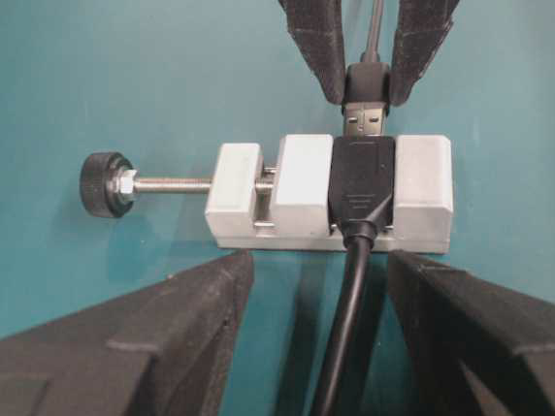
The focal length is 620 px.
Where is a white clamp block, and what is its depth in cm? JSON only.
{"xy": [231, 203], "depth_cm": 16.1}
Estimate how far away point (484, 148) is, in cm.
18.8
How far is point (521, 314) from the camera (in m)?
0.091
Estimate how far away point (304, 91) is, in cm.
21.0
